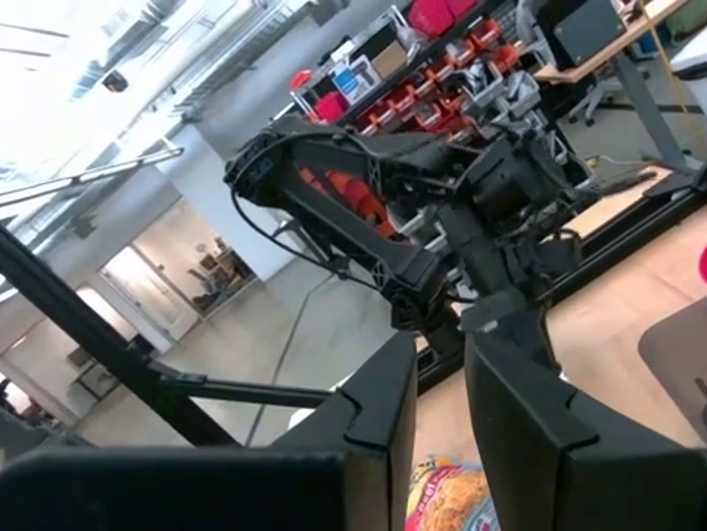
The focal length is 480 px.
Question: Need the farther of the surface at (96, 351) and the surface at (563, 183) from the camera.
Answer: The surface at (96, 351).

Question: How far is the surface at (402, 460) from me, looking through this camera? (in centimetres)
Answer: 7.3 centimeters.

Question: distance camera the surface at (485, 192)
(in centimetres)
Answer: 43.0 centimeters.

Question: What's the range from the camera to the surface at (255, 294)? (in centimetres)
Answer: 547.0 centimeters.

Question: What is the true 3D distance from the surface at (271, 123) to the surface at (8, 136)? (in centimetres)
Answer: 450.1 centimeters.

